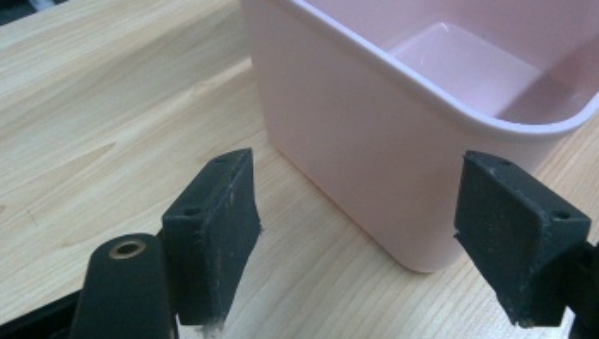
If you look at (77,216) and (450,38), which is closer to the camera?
(77,216)

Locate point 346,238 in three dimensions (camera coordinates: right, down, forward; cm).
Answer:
(2.8, 4.0, 21.6)

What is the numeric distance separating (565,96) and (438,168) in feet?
0.73

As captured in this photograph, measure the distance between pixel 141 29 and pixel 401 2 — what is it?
22.8 cm

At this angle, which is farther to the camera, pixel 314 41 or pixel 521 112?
pixel 521 112

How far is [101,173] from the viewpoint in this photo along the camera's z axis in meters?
0.25

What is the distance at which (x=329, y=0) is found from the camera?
0.25 meters

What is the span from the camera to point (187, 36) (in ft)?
1.09

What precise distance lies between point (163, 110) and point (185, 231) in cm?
23.0

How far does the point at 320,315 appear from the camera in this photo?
0.633 ft

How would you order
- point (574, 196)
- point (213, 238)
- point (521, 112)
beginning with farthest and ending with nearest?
point (521, 112), point (574, 196), point (213, 238)

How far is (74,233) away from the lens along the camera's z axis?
0.23 m

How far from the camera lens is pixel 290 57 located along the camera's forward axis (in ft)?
0.57

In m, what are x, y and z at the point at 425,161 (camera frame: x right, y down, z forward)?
(0.045, -0.003, 0.130)

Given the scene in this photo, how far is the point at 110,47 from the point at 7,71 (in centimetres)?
7.9

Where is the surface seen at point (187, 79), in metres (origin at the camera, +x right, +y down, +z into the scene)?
(-0.088, -0.071, 0.299)

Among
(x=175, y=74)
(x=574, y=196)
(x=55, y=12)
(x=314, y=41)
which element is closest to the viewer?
(x=314, y=41)

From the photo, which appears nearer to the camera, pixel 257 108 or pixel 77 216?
pixel 77 216

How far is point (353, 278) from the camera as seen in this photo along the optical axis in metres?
0.20

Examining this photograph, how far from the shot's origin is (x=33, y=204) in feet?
0.79

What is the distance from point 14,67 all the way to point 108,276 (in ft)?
1.10

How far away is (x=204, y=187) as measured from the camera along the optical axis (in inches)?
3.31

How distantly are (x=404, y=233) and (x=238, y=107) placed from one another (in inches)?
6.23
